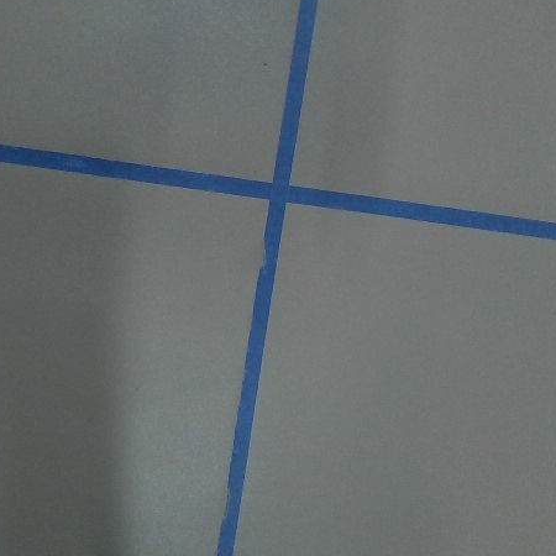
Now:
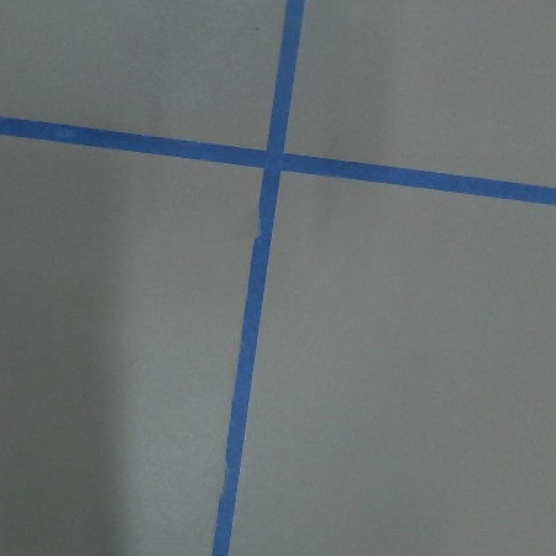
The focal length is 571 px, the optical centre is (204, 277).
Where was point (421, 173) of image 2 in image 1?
[424, 207]
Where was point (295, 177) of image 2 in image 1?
[300, 208]
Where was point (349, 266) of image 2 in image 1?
[352, 297]
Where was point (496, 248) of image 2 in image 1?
[496, 281]
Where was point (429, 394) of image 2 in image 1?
[429, 424]
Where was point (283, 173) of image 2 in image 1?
[289, 205]
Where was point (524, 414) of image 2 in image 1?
[522, 444]
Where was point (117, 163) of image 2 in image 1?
[126, 193]
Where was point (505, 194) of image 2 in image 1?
[506, 228]
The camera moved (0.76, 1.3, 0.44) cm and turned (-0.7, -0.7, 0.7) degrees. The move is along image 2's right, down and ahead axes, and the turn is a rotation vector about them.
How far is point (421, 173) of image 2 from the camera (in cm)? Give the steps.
In image 1: (424, 207)
Lens distortion: small
With the camera's turn undone = (424, 207) rotated by (0.7, 0.7, -0.7) degrees = (431, 197)
Shift in y = 197 - 173 = 24 px
Pixels from centre = 197 - 277 = -80 px
Depth = (focal length * move down - pixels from centre * move ahead) / shift = (571 * 1.3 - (-80) * 0.44) / 24 = (742.3 - (-35.2)) / 24 = 777.5 / 24 = 32.4 cm
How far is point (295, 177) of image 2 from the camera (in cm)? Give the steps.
In image 1: (300, 208)
Lens distortion: small
With the camera's turn undone = (300, 208) rotated by (0.7, 0.7, -0.7) degrees = (306, 200)
Shift in y = 200 - 177 = 23 px
Pixels from centre = 200 - 277 = -77 px
Depth = (focal length * move down - pixels from centre * move ahead) / shift = (571 * 1.3 - (-77) * 0.44) / 23 = (742.3 - (-33.88)) / 23 = 776.18 / 23 = 33.7 cm
